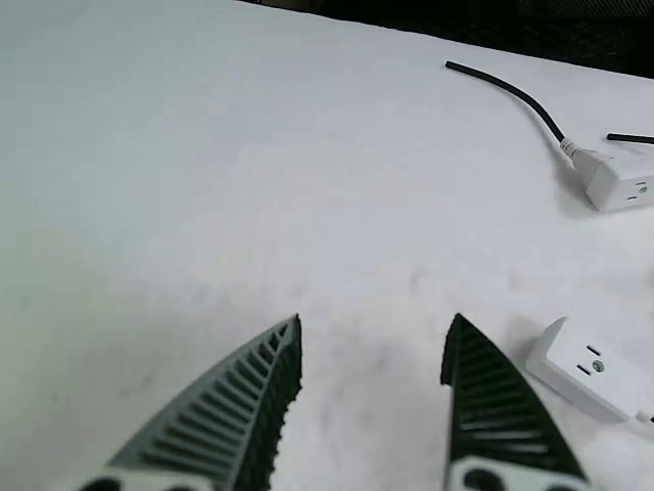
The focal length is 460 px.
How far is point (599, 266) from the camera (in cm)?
25.0
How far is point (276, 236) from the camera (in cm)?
25.2
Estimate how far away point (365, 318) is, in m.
0.23
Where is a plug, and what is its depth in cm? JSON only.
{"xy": [618, 184], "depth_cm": 25.6}
